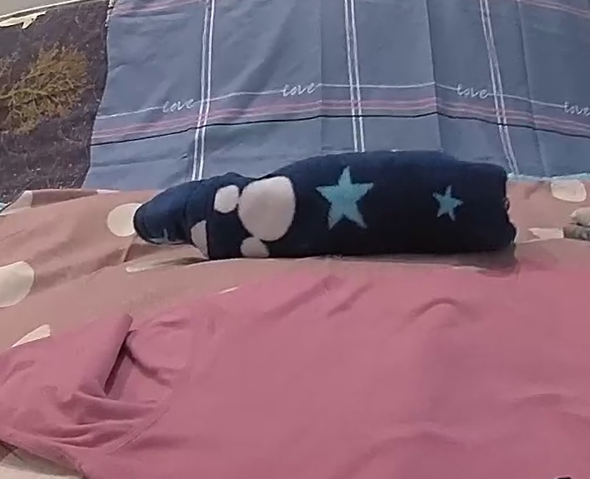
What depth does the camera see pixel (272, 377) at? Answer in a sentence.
Its depth is about 30.5 cm.
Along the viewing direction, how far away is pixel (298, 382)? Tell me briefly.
Maybe 29.6 cm.
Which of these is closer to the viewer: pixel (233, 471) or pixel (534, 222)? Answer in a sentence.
It looks like pixel (233, 471) is nearer.
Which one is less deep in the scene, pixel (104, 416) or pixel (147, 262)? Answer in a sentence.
It's pixel (104, 416).
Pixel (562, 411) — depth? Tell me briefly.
Roughly 24.6 cm.
